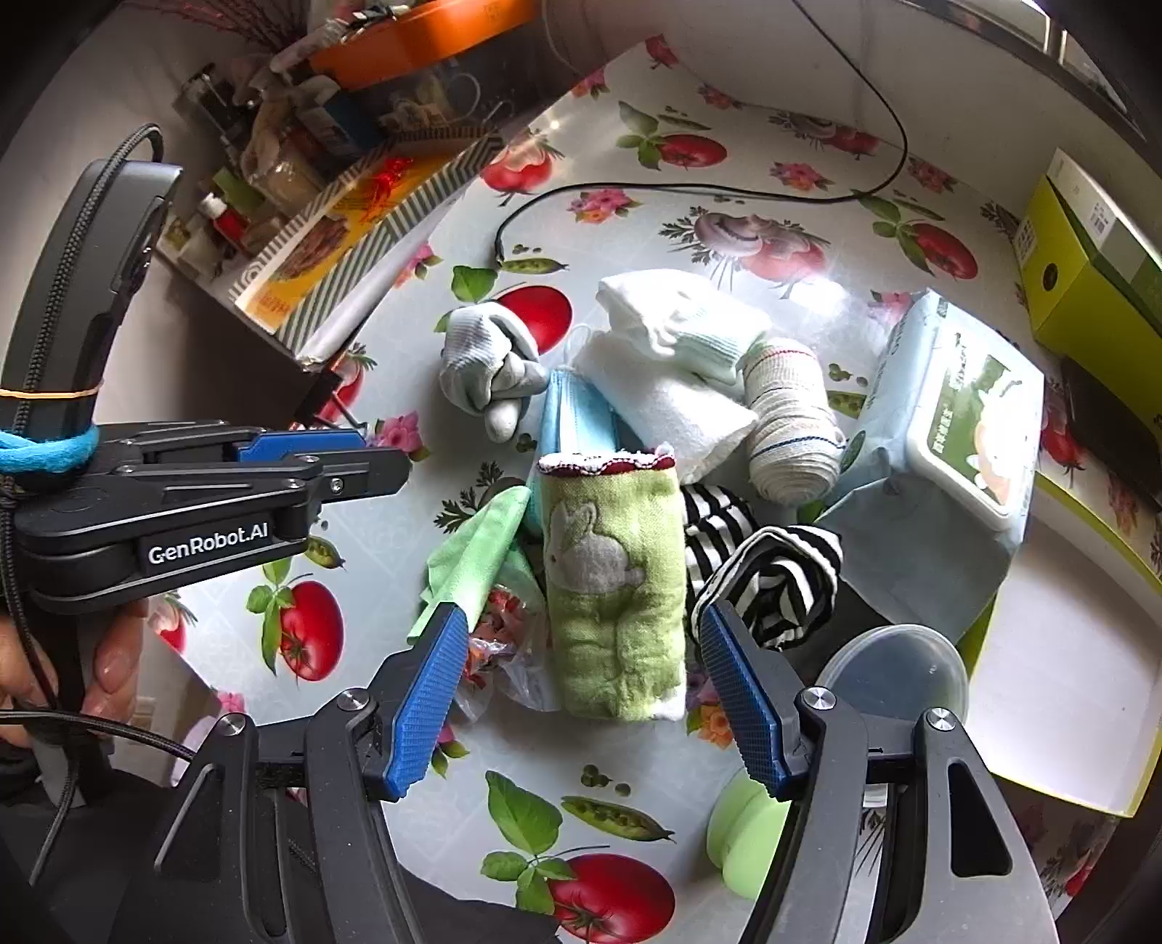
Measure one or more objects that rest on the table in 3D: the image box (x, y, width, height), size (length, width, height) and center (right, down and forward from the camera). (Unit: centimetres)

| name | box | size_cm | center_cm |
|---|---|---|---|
| green rabbit sock | [538, 452, 148, 268] | [9.8, 5.4, 7.2] | [1.5, 5.2, 17.5] |
| rolled white bandage | [742, 338, 103, 168] | [7.9, 4.2, 4.6] | [9.9, -2.2, 19.8] |

